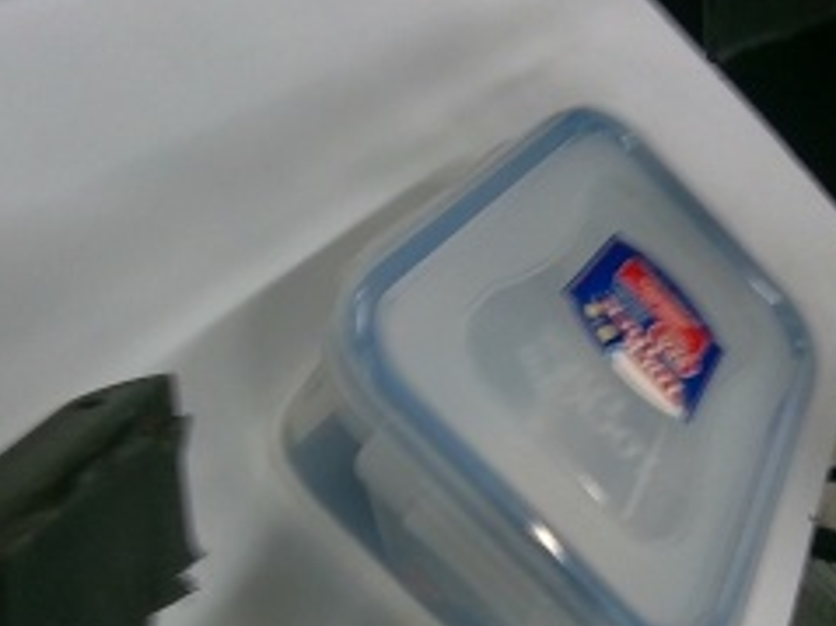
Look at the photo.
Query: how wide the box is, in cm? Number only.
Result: 9.2
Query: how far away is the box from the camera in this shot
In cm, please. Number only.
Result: 13.4
